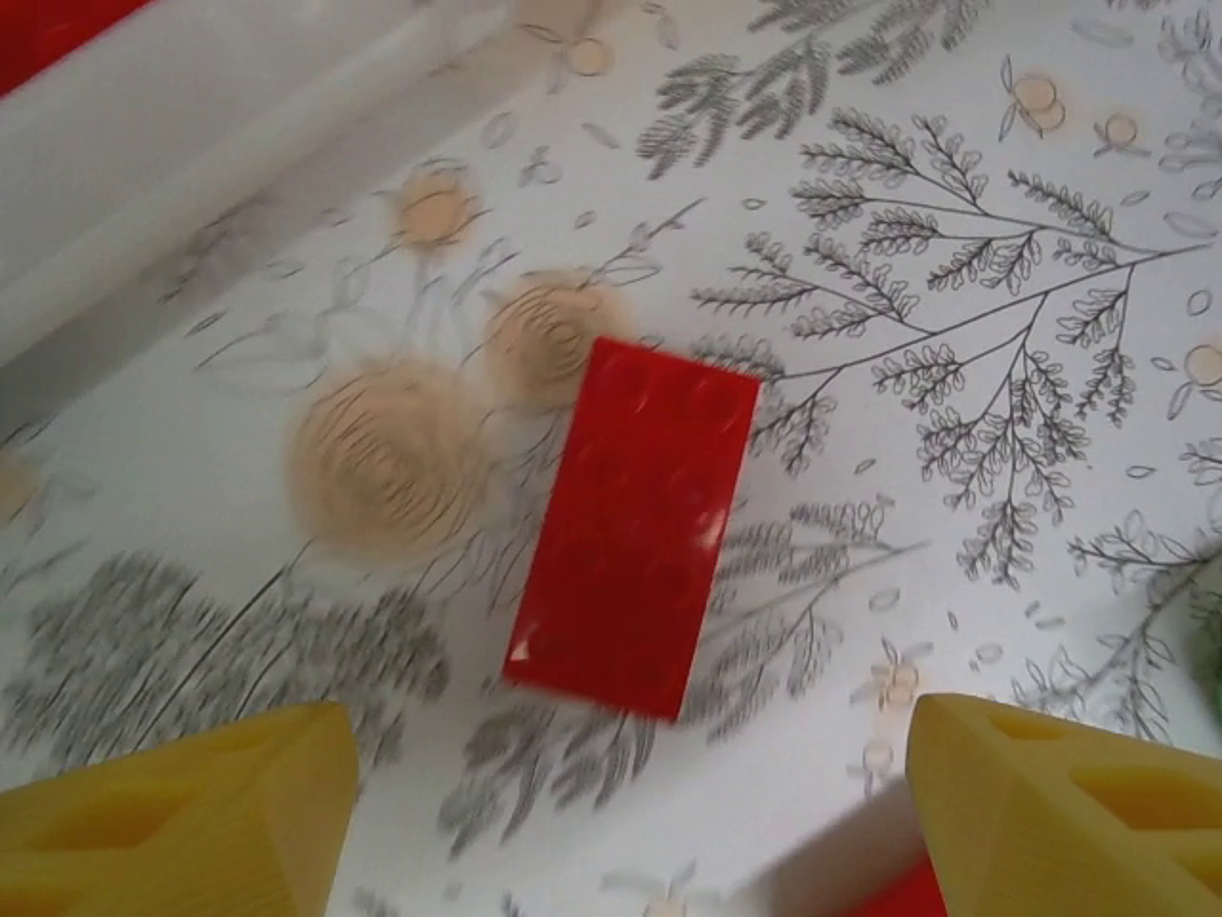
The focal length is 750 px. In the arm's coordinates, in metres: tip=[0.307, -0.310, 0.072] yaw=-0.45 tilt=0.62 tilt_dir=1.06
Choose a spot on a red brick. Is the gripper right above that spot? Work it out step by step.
Red brick: at (634, 526)
Where the gripper would land: (622, 692)
Offset right in the image ≈ 0.003 m
Offset up in the image ≈ 0.029 m
Image right, in the arm's axes = (cos(yaw), sin(yaw)) = (cos(-0.45), sin(-0.45)) = (0.900, -0.435)
Image up, in the arm's axes = (-sin(yaw), cos(yaw)) = (0.435, 0.900)
Move = offset right × image right + offset up × image up = 0.003 × (0.900, -0.435) + 0.029 × (0.435, 0.900) = (0.015, 0.025) m
Goal = tip + move = (0.307, -0.310) + (0.015, 0.025) = (0.322, -0.285) m
Length of the move = √(0.015² + 0.025²) = 0.029 m
Lined up (within 0.02 m)? 0.029 ≥ 0.02, so no
